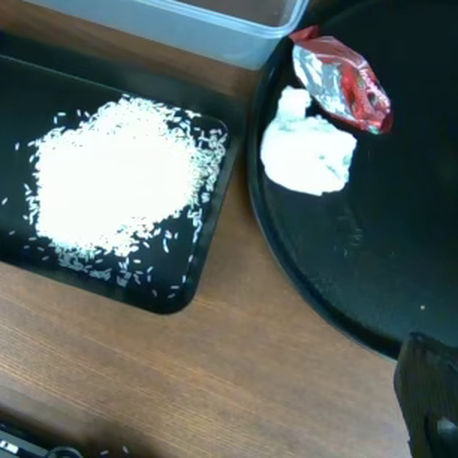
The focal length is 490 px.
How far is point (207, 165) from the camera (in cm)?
43.1
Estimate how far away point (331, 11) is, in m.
0.442
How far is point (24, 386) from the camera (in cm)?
40.3
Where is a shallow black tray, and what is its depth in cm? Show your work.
Pixel: (8, 81)
Edges: (30, 270), (98, 60)
Apparent span = √((98 - 30)² + (270 - 60)²) = 221 px
True span ≈ 19.4 cm
Distance = focal length × true span / apparent span = 490 × 19.4 / 221 = 43.0 cm
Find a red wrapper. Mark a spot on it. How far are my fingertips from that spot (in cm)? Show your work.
Where the fingertips would meet: pixel (159, 361), depth ≈ 9.5 cm
Red wrapper: pixel (334, 71), depth ≈ 40.8 cm
Ahead = object depth - fingertip depth = 40.8 - 9.5 = 31.3 cm
Right of the fingertips ≈ 14.4 cm
Down from the fingertips ≈ -13.3 cm
Total distance = √(ahead² + right² + down²) = √(31.3² + 14.4² + (-13.3)²) = 36.9 cm
